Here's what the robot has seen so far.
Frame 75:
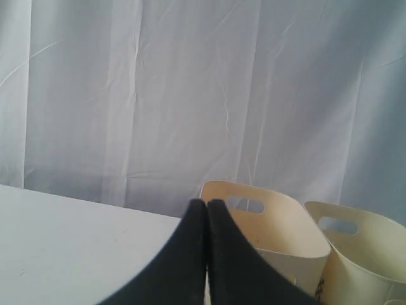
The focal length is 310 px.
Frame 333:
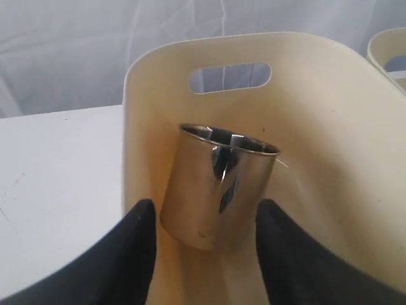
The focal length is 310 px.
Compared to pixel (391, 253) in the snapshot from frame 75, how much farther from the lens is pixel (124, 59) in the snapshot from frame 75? 20.0 cm.
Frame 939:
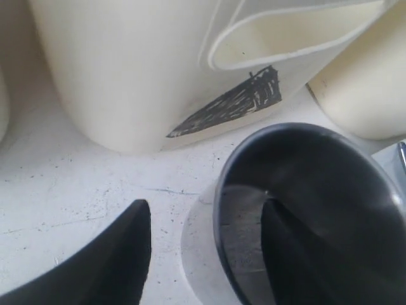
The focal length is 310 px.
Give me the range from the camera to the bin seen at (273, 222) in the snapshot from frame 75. 59.6 cm.
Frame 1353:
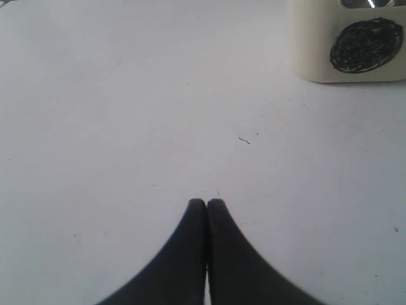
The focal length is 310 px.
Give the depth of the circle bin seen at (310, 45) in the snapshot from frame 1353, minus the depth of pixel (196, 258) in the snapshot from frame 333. 6.4 cm.
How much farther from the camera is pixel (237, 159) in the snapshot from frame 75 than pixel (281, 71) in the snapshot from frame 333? 50.1 cm.
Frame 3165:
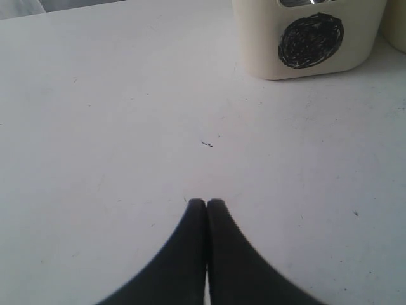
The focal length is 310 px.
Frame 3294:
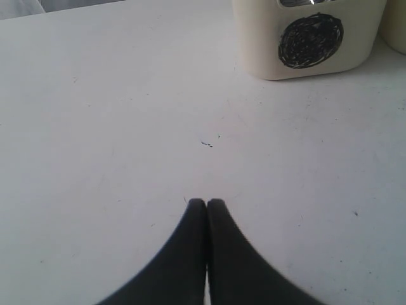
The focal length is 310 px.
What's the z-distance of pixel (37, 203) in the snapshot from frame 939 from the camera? 16.2 cm.
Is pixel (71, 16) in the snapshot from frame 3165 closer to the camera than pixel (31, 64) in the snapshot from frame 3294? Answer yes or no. No.
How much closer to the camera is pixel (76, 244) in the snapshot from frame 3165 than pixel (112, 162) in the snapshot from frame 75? 54.5 cm.
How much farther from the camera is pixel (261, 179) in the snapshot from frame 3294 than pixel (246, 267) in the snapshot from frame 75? 20.5 cm.
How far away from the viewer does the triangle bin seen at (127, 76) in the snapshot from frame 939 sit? 10.9 cm.
